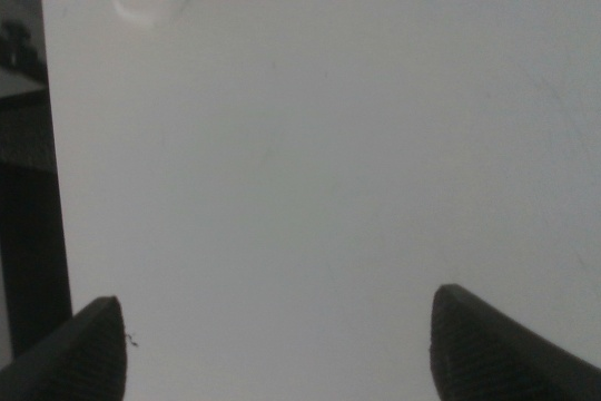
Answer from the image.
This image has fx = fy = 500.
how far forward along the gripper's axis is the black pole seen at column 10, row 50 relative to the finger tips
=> 14.3 inches from the fingertips.
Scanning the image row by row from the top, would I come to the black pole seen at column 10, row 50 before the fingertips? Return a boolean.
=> True.
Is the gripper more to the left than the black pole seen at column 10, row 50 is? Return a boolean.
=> false
